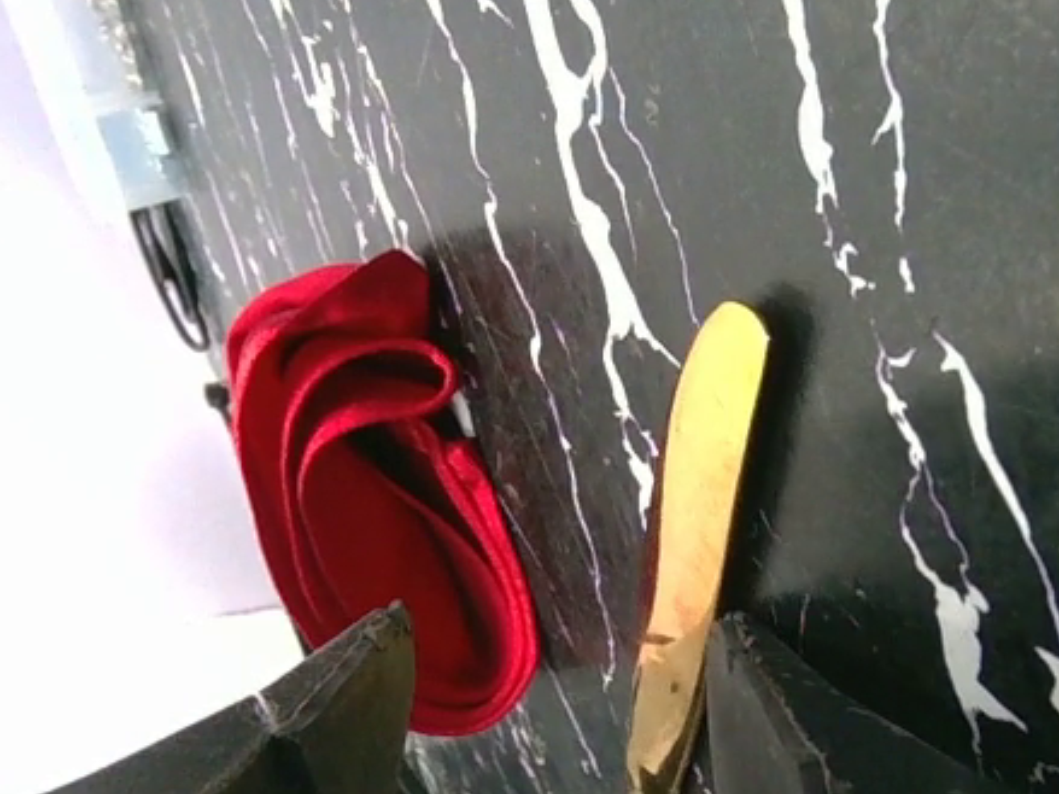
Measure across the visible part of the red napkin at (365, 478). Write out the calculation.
Physical size ≈ 11.0 cm
Edges: (301, 277), (448, 734)
Size in the image = √((448 - 301)² + (734 - 277)²) = 480 px
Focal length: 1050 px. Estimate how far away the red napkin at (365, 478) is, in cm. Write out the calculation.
Distance = focal length × physical size / size in the image = 1050 × 11.0 / 480 = 24.1 cm
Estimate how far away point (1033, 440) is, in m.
0.089
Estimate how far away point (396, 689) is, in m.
0.136
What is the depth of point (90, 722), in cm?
80.0
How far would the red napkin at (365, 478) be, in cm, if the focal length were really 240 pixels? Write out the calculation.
Distance = focal length × physical size / size in the image = 240 × 11.0 / 480 = 5.5 cm
